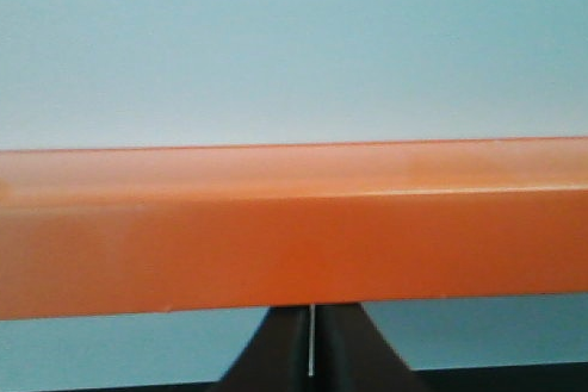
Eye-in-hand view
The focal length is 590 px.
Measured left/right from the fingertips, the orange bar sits 4.2 cm left.
